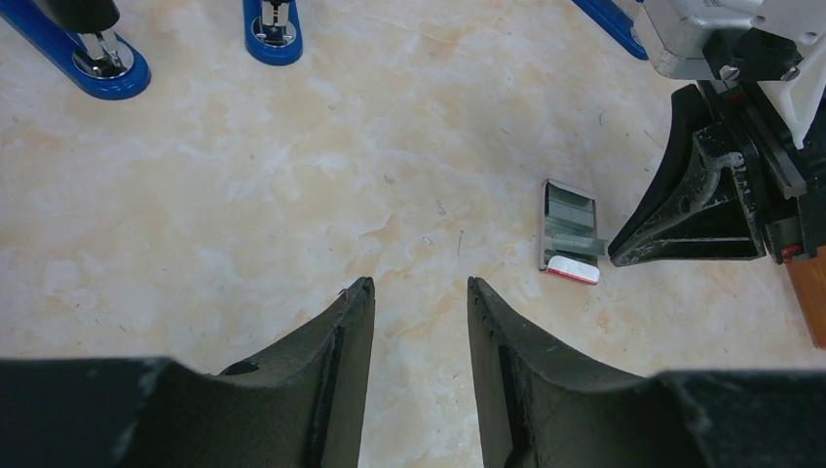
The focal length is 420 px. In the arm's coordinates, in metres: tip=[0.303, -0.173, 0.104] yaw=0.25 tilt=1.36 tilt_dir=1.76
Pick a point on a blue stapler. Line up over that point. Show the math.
Blue stapler: at (64, 26)
Spot straight below the gripper: (374, 344)
Gap right in the image: about -0.166 m
Gap up in the image: about 0.128 m
Image right, in the arm's axes = (cos(yaw), sin(yaw)) = (cos(0.25), sin(0.25)) = (0.969, 0.247)
Image up, in the arm's axes = (-sin(yaw), cos(yaw)) = (-0.247, 0.969)
Move = gap right * image right + gap up * image up = -0.166 * (0.969, 0.247) + 0.128 * (-0.247, 0.969) = (-0.192, 0.083) m
New position = tip + move = (0.303, -0.173) + (-0.192, 0.083) = (0.111, -0.090) m
Length of the move = sqrt((-0.192)^2 + 0.083^2) = 0.209 m
Lined up before the move (within 0.02 m)? 0.209 >= 0.02, so no
